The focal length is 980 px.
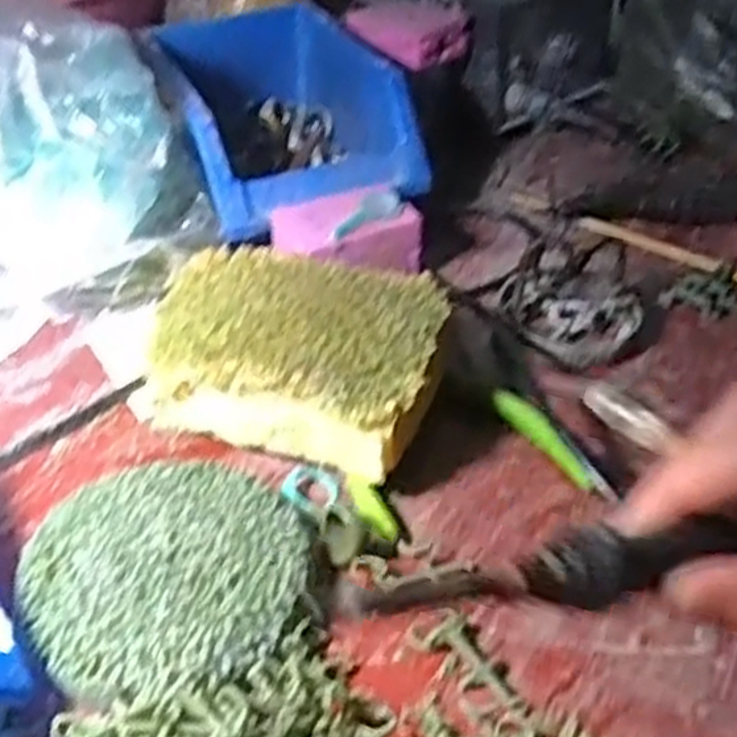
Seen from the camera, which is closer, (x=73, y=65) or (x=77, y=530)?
(x=77, y=530)

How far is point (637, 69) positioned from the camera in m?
0.614

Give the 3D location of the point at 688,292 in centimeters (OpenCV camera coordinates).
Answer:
(16.0, -3.8, 50.6)

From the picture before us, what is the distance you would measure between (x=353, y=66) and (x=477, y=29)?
0.259ft

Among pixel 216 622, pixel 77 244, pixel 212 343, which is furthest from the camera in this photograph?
pixel 77 244

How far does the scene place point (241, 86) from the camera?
638mm

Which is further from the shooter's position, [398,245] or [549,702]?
[398,245]

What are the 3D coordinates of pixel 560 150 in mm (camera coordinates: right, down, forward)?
(121, -138, 630)

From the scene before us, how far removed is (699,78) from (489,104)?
12.6 centimetres

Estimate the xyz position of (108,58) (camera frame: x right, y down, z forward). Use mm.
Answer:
(-132, -157, 488)

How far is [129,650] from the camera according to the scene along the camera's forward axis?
1.047ft

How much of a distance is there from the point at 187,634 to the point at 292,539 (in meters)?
0.053

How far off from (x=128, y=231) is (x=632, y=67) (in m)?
0.333

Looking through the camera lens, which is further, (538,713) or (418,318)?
(418,318)

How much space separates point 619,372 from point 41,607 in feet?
0.911

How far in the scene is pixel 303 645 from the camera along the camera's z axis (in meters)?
0.333

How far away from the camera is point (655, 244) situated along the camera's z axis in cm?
54.4

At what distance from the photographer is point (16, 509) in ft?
1.303

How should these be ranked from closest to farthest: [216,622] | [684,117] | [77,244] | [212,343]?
[216,622] → [212,343] → [77,244] → [684,117]

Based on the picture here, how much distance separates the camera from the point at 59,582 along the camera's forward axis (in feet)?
1.112

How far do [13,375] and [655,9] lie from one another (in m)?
0.431

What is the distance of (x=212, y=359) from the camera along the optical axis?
0.398m

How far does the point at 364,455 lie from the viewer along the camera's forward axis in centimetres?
38.8
